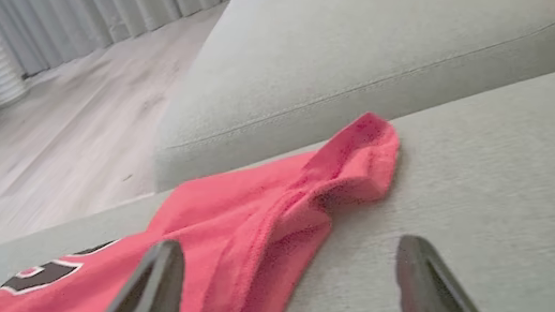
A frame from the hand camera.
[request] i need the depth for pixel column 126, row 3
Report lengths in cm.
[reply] Depth: 377.6 cm.
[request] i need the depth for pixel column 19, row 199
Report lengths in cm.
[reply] Depth: 171.7 cm.
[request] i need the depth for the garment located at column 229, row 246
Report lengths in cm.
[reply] Depth: 24.8 cm.
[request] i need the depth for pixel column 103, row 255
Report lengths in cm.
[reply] Depth: 27.2 cm.
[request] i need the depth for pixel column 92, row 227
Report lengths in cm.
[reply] Depth: 42.0 cm.
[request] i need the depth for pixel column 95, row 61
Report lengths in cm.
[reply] Depth: 351.4 cm.
